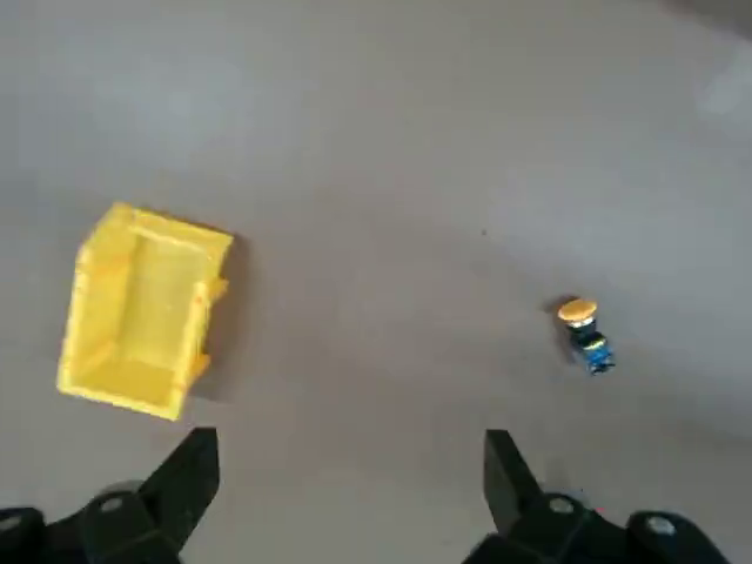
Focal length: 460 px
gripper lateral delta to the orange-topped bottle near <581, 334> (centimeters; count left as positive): -21.9
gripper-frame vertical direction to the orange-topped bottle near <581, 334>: down
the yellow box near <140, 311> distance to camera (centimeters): 47.9
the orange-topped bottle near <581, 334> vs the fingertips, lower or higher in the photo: higher
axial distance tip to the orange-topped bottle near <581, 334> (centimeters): 32.8
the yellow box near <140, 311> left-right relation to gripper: left
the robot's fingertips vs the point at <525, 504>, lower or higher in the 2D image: higher
